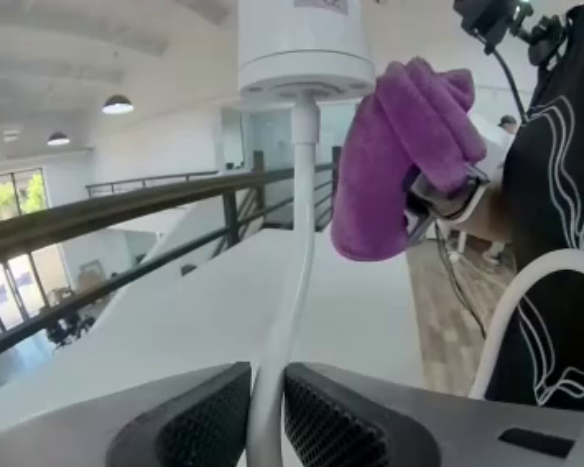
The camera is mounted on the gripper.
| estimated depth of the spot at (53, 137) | 4.42m. |
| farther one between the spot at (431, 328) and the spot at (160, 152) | The spot at (160, 152). |
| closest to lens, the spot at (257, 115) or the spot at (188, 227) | The spot at (188, 227). |
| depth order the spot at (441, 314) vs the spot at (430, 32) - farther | The spot at (430, 32). |
